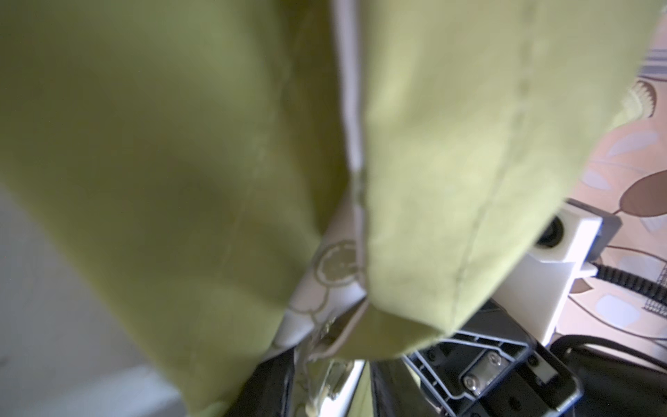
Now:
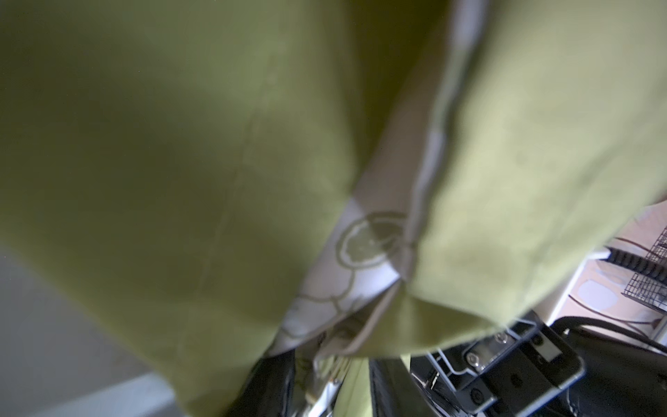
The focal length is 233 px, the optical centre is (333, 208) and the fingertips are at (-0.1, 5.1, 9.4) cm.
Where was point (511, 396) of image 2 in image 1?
out of view
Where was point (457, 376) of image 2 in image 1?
[455, 401]
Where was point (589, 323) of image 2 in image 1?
[591, 341]
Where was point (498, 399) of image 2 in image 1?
out of view
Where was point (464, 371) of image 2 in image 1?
[462, 395]
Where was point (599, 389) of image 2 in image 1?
[603, 410]
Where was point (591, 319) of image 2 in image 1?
[593, 338]
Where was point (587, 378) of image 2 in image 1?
[592, 399]
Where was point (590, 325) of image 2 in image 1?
[593, 344]
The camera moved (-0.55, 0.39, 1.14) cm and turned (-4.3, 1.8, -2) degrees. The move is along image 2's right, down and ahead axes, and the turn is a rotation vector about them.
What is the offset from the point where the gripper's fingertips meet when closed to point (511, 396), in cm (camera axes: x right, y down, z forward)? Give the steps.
In image 1: out of view, so can't triangulate
Estimated depth ≈ 15.1 cm
Right of the camera ≈ 11.6 cm
Down from the camera ≈ 11.4 cm
From the fingertips = (right, down, depth) - fingertips = (11.6, 11.4, 15.1) - (-0.1, 5.1, 9.4) = (11.7, 6.3, 5.7) cm
Would the fingertips close on that exact spot? no
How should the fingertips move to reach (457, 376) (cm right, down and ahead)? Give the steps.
In image 1: (455, 401)
Lens distortion: small, but non-square pixels can throw off triangulation
Estimated depth ≈ 16.0 cm
Right of the camera ≈ 8.5 cm
Down from the camera ≈ 10.8 cm
From the fingertips = (right, down, depth) - fingertips = (8.5, 10.8, 16.0) - (-0.1, 5.1, 9.4) = (8.6, 5.7, 6.6) cm
Would the fingertips close on that exact spot? no
